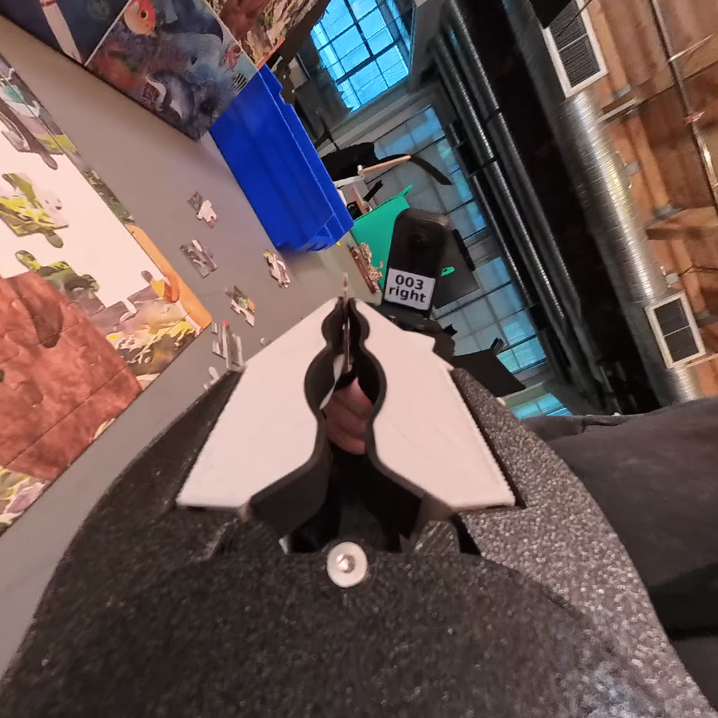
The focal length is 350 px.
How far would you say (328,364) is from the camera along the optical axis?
0.334ft

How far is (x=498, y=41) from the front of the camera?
13.021 ft

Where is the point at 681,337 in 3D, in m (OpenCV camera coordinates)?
(3.086, -0.229, 3.458)

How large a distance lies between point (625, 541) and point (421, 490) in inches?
9.27

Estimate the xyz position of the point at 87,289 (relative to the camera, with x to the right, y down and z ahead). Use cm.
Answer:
(-15.1, -4.0, 19.1)

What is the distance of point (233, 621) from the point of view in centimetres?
4.8

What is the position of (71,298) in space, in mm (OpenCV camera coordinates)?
(-151, -33, 180)

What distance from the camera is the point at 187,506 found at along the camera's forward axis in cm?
6.4

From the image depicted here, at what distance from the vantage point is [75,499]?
5.80 inches

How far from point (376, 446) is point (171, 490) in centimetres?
4.0

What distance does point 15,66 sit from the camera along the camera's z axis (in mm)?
208

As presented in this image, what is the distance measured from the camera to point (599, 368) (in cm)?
482.9

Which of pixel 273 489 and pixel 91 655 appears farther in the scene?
pixel 273 489

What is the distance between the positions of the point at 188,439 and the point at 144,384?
0.151 metres

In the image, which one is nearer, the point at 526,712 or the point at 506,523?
the point at 526,712

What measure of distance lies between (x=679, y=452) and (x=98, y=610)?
35.0 cm

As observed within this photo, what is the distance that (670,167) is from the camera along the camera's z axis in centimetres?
329.2

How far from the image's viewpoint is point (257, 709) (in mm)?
42

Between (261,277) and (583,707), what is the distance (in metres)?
0.424

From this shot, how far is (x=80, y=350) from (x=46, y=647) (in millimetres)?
165
